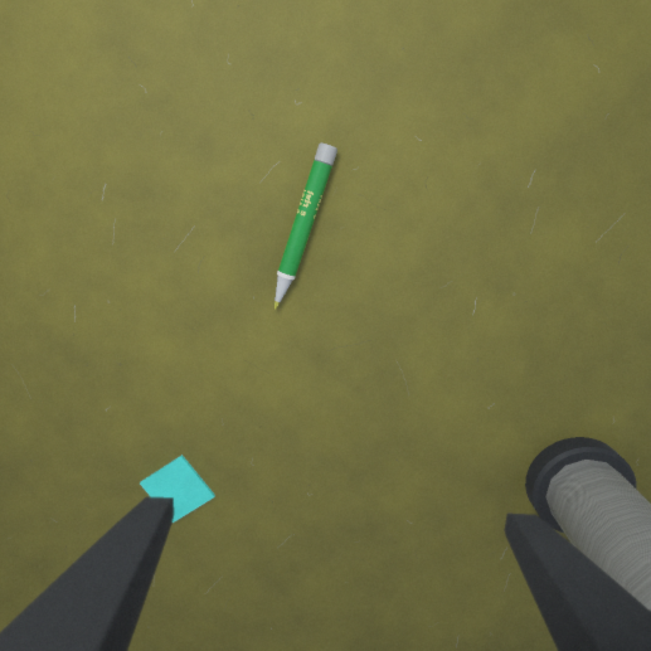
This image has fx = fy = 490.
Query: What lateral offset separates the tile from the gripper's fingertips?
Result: left by 13 centimetres
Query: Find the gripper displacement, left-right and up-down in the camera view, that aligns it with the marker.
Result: left by 1 centimetre / up by 4 centimetres
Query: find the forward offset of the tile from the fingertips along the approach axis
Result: 31 centimetres
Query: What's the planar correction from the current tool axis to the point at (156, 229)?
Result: left by 14 centimetres / up by 3 centimetres
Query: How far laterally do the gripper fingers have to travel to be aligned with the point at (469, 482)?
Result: right by 14 centimetres
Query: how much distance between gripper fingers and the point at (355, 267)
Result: 32 centimetres
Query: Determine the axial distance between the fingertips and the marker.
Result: 30 centimetres
